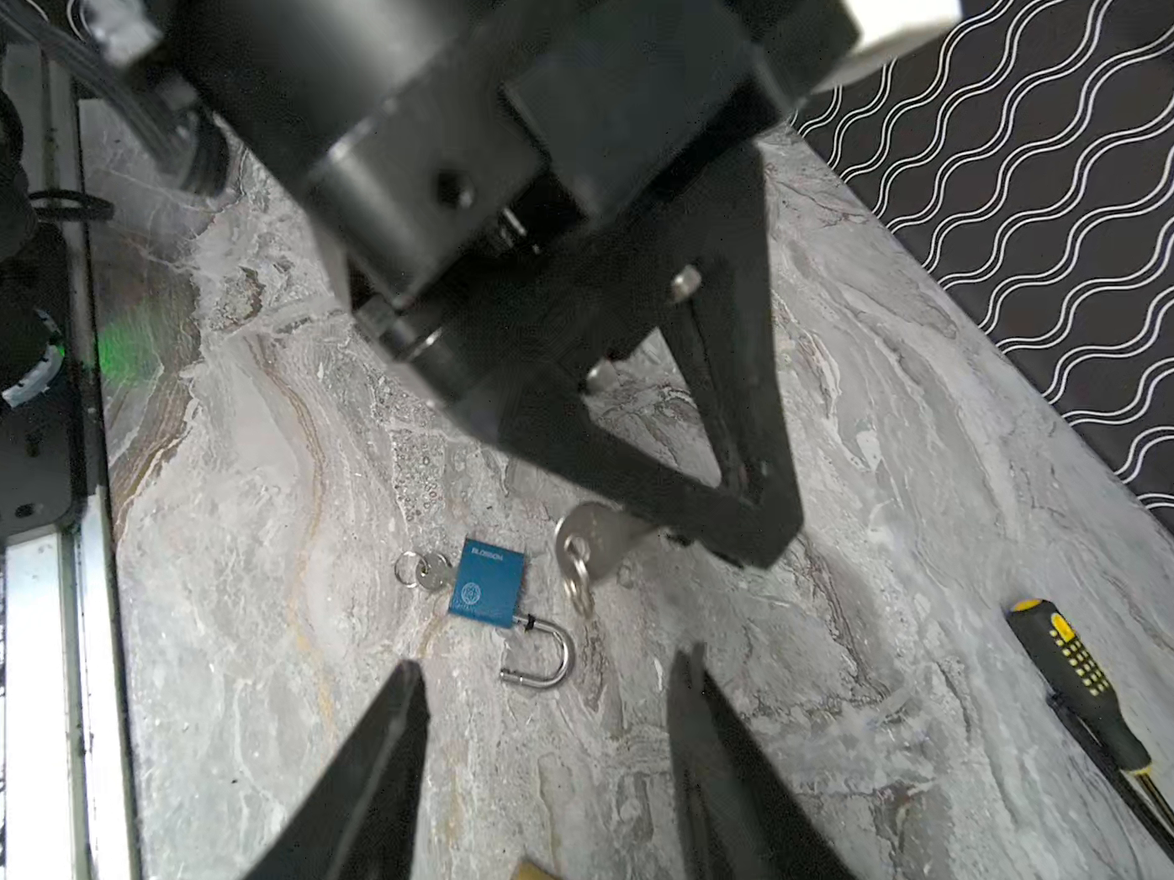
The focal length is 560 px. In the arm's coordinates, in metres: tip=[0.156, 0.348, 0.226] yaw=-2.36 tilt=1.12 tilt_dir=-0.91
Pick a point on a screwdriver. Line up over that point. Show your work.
Screwdriver: pixel (1083, 700)
Where the gripper would land: (431, 771)
Error right in the image ≈ 0.389 m
Error up in the image ≈ 0.034 m
Image right, in the arm's axes = (cos(yaw), sin(yaw)) = (cos(-2.36), sin(-2.36)) = (-0.710, -0.704)
Image up, in the arm's axes = (-sin(yaw), cos(yaw)) = (0.704, -0.710)
Move = error right × image right + error up × image up = 0.389 × (-0.710, -0.704) + 0.034 × (0.704, -0.710) = (-0.252, -0.298) m
New position = tip + move = (0.156, 0.348) + (-0.252, -0.298) = (-0.096, 0.050) m
Distance to move = √((-0.252)² + (-0.298)²) = 0.390 m
Lined up to begin with (within 0.02 m)? 0.390 ≥ 0.02, so no
